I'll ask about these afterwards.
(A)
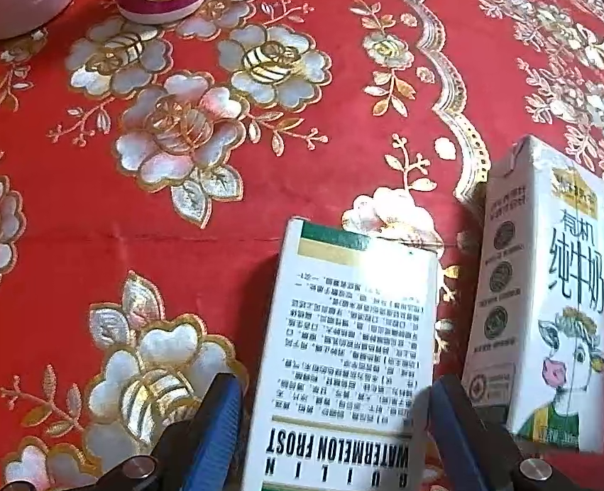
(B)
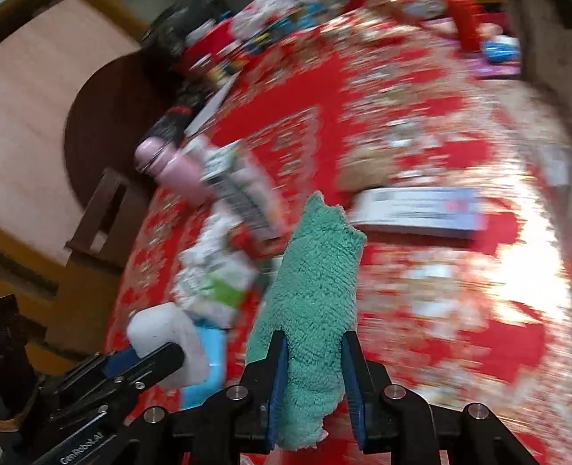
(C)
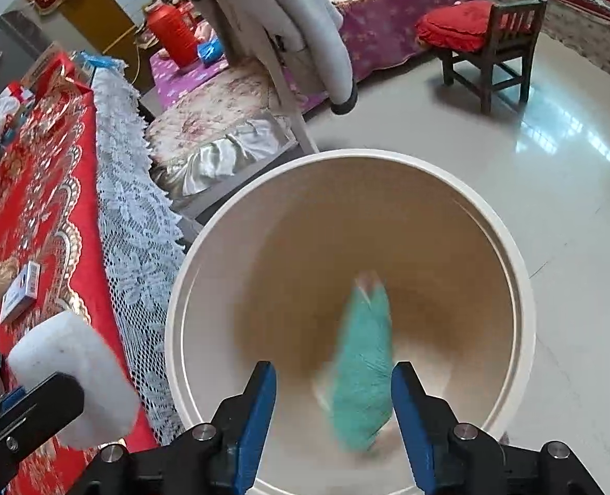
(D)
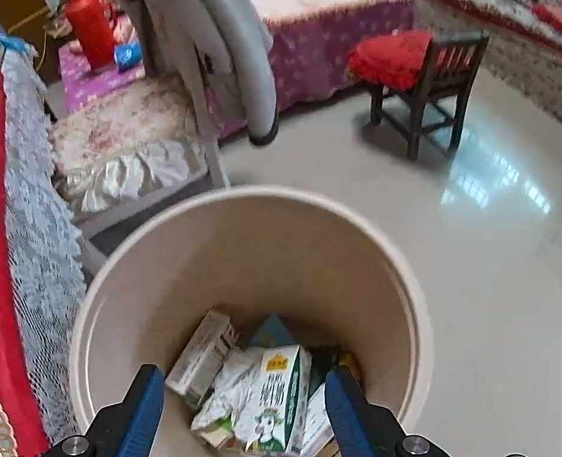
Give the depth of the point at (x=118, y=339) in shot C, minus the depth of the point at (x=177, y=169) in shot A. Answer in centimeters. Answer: 7.5 centimeters.
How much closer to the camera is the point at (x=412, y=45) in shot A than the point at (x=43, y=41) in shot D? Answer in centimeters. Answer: 182.4 centimeters.
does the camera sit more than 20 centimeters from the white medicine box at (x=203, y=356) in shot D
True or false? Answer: True.
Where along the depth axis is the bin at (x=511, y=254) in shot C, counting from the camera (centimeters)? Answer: 17.2 centimeters.
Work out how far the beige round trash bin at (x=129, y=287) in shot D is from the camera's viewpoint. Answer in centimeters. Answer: 30.4 centimeters.
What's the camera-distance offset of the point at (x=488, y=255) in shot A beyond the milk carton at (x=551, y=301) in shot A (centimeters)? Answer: 3.1 centimeters.
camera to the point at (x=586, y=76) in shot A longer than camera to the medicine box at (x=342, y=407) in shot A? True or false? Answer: True.
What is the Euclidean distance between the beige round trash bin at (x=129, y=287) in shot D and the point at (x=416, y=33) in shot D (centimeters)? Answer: 138.9 centimeters.
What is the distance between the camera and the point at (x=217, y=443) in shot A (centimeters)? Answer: 9.2 centimeters.
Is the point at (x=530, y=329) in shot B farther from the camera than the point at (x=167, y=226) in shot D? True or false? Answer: False.
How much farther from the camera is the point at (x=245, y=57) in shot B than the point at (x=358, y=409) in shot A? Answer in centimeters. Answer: 72.5 centimeters.
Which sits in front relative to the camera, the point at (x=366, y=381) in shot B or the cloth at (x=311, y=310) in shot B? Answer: The point at (x=366, y=381) in shot B.
